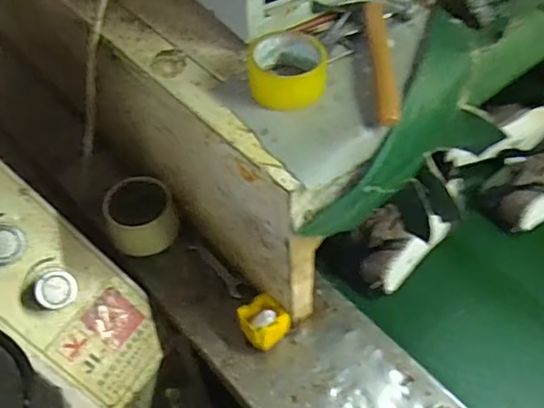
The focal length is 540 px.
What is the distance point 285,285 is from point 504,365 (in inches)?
16.40

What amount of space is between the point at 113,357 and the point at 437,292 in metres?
0.56

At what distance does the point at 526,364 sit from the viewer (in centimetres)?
87.4

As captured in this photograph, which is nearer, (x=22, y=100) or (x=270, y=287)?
(x=270, y=287)

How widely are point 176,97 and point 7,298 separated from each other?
400 millimetres

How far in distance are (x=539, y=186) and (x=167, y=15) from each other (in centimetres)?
70.2

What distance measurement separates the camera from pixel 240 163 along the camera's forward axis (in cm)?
63.0

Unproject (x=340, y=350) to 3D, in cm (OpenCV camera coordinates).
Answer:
(10.5, 22.4, 82.1)

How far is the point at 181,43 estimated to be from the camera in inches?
29.01

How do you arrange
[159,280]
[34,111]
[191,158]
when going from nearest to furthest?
[191,158] → [159,280] → [34,111]

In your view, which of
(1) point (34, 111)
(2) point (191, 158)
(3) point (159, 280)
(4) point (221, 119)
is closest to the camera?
(4) point (221, 119)

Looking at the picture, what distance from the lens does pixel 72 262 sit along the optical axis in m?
0.86

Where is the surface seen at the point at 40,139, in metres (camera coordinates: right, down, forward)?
(-0.475, -0.132, 1.116)

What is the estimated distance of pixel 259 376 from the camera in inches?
31.69

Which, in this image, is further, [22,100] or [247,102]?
[22,100]

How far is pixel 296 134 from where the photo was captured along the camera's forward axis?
63.5 cm

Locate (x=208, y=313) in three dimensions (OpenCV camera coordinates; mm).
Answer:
(-104, 178, 879)

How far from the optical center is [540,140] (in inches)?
43.18

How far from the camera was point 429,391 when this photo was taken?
76.7 cm

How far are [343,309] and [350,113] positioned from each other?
0.35 meters

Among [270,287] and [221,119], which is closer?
[221,119]

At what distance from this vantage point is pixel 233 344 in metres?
0.84

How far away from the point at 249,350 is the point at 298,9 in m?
0.50
